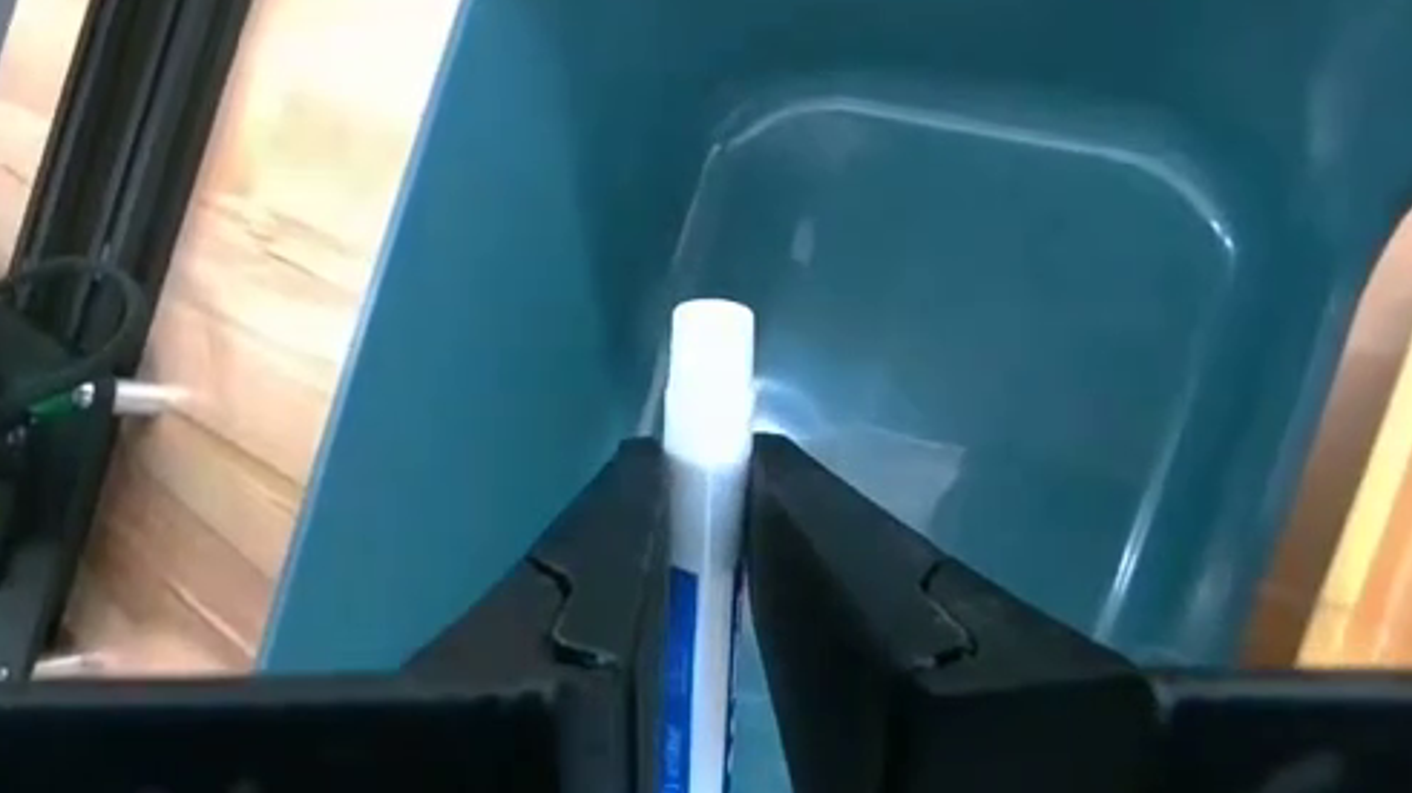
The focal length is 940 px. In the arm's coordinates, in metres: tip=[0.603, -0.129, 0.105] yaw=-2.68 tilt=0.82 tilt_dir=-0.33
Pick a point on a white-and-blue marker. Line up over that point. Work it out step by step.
White-and-blue marker: at (706, 418)
Going straight down, the gripper lands at: (961, 484)
Offset right in the picture ≈ 0.006 m (measured parallel to the ground, though from here the point appears left of the landing spot)
Offset up in the picture ≈ 0.006 m
Picture right, in the arm's axes = (cos(yaw), sin(yaw)) = (cos(-2.68), sin(-2.68)) = (-0.895, -0.445)
Picture up, in the arm's axes = (-sin(yaw), cos(yaw)) = (0.445, -0.895)
Move = offset right × picture right + offset up × picture up = 0.006 × (-0.895, -0.445) + 0.006 × (0.445, -0.895) = (-0.003, -0.008) m
Target = tip + move = (0.603, -0.129) + (-0.003, -0.008) = (0.600, -0.137) m
Distance to move = √((-0.003)² + (-0.008)²) = 0.009 m
Already lined up (within 0.02 m)? 0.009 < 0.02, so yes
